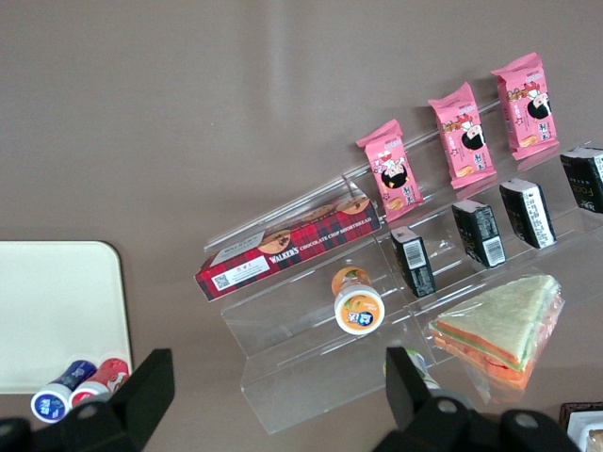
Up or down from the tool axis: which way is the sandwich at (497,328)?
down
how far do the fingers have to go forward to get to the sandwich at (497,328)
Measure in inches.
approximately 7.6 inches
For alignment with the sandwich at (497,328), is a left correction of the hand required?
nope
